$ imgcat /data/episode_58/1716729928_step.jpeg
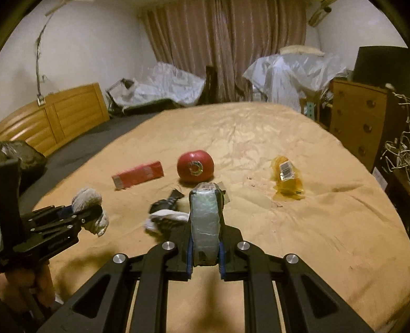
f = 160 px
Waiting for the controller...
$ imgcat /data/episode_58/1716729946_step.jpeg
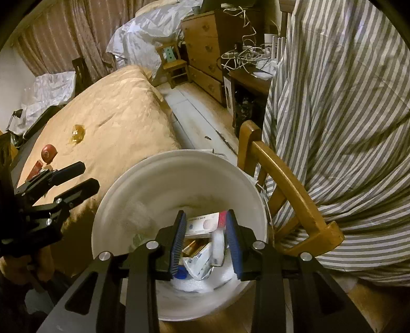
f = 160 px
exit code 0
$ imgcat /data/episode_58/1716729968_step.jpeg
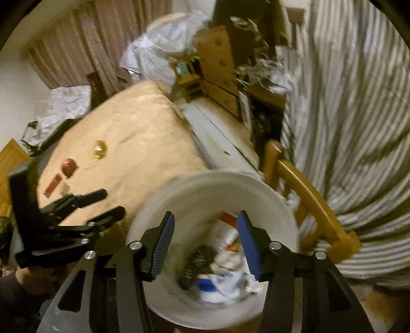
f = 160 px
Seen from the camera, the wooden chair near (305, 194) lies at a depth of 234 millimeters.
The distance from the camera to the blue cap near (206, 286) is 287 millimeters.
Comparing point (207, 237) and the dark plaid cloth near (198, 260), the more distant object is point (207, 237).
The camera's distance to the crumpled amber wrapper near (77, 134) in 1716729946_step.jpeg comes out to 432 millimeters.
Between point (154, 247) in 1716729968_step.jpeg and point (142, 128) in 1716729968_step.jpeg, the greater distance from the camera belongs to point (142, 128) in 1716729968_step.jpeg.
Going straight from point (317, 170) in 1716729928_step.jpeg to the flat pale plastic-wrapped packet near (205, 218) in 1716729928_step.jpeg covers 353 millimeters.
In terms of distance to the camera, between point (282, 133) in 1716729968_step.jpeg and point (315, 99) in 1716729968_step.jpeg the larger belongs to point (282, 133) in 1716729968_step.jpeg.
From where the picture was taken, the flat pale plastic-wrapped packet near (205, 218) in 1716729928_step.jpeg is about 81 millimeters away.
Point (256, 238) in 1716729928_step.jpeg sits 195 millimeters from the camera.
